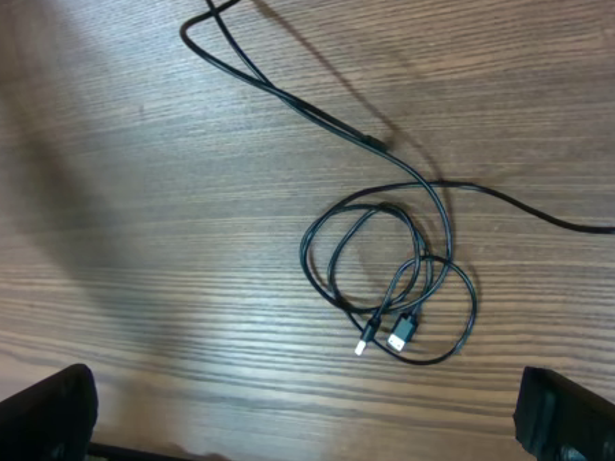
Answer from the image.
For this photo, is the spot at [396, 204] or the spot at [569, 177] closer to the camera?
the spot at [569, 177]
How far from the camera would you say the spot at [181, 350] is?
418 mm
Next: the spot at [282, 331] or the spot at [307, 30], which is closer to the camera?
the spot at [307, 30]
